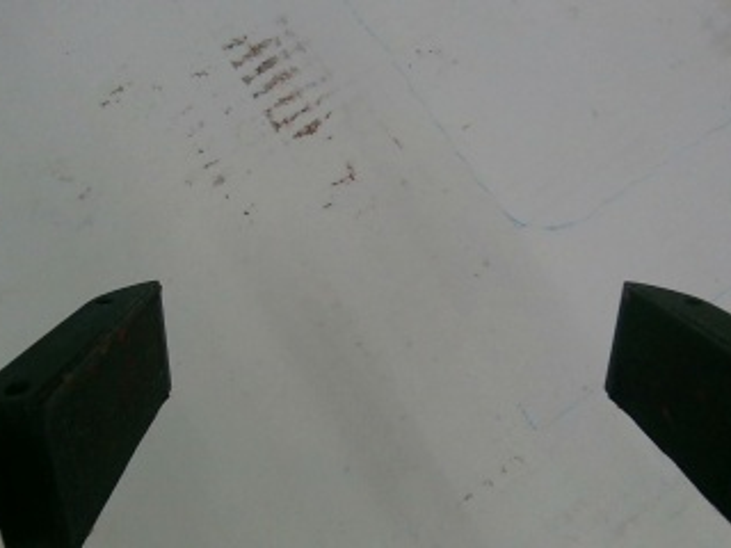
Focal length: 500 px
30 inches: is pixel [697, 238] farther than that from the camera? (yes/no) No
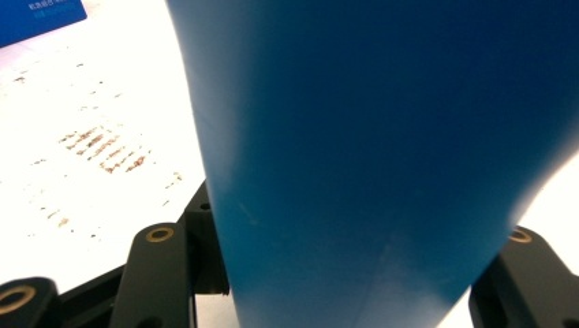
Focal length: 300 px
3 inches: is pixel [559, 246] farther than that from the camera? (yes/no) Yes
